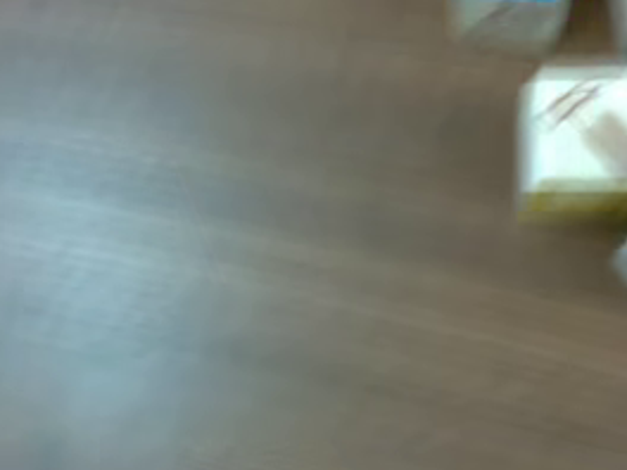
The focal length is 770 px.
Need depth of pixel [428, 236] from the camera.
From where the picture was taken, pixel [428, 236] is about 22.6cm away.
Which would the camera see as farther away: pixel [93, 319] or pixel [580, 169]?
When pixel [93, 319] and pixel [580, 169] are compared by camera distance, the farther is pixel [93, 319].
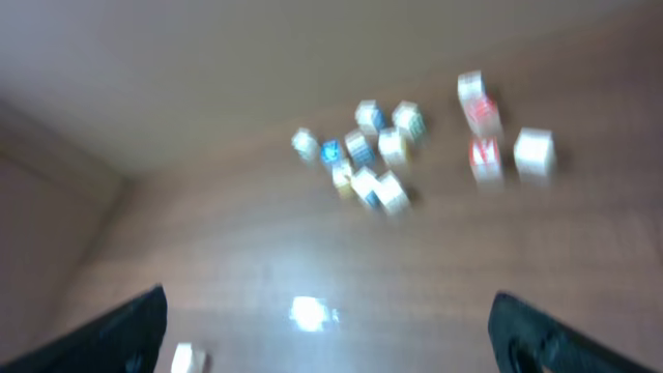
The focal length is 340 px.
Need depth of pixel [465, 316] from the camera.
From where the picture was taken, pixel [465, 316] is about 33.8cm away.
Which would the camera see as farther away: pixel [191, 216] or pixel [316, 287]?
When pixel [191, 216] and pixel [316, 287] are compared by camera distance, the farther is pixel [191, 216].
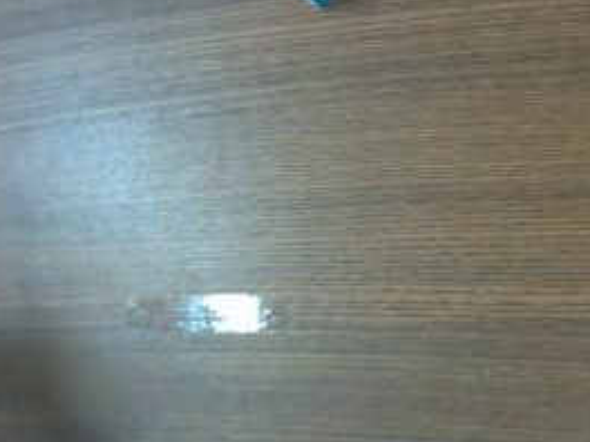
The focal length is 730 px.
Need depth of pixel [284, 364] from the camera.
From where the picture was taken, pixel [284, 364] is about 34.7cm away.
